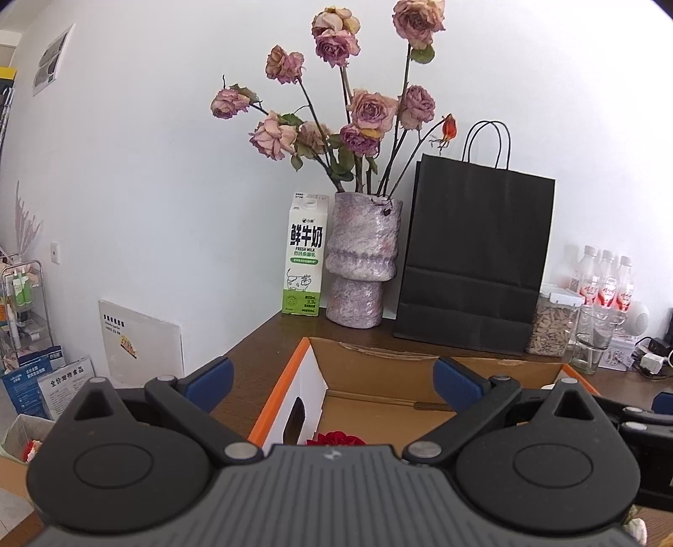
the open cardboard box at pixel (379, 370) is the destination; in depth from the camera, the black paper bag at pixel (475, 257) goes closer
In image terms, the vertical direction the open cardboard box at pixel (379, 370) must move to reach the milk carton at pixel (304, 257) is up.
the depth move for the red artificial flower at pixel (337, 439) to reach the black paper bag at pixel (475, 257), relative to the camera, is farther
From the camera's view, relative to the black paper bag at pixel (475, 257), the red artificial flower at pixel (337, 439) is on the left.
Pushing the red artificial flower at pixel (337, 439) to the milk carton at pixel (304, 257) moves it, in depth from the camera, farther
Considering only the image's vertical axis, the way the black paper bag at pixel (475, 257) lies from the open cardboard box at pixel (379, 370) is up.
